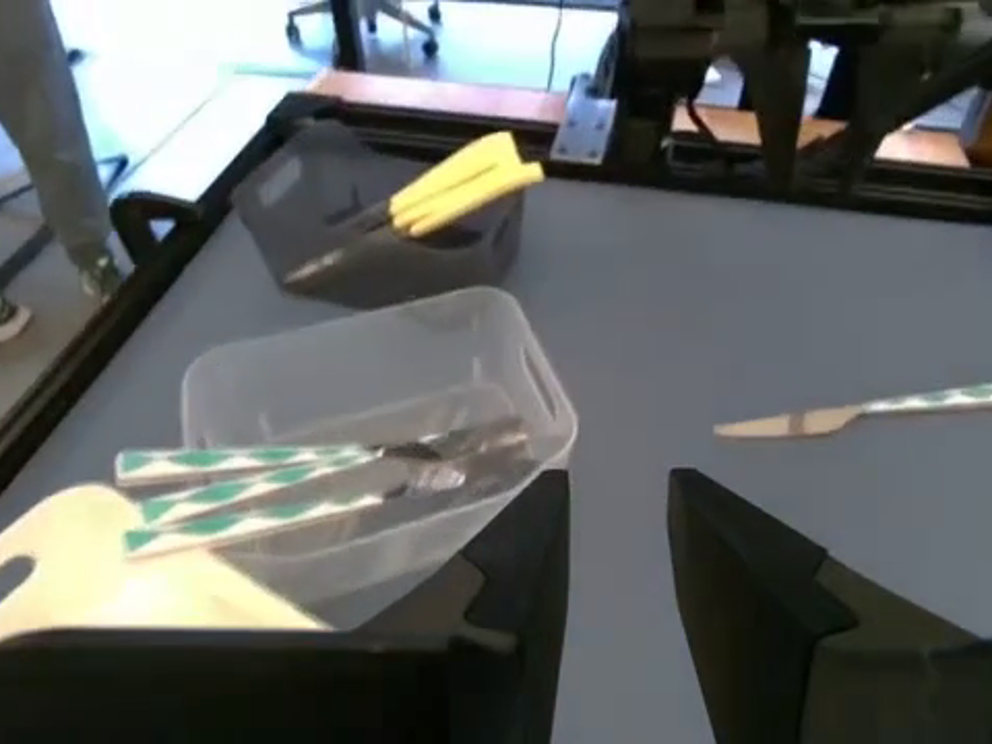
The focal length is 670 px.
For a narrow frame that holds only half the photo, left or right, which half should go in so the green-and-white patterned handle at (145, 466) is excluded?

right

Would rotating the camera to the left push the green-and-white striped handle at (228, 528) further from the centre of view?

no

Would lifting the green-and-white patterned handle at (145, 466) straight up in the picture leave it on the left side of the image?

yes

If I tell the robot to shift its gripper leftward in the camera frame, will that help it reach the green-and-white striped handle at (228, 528)?

yes

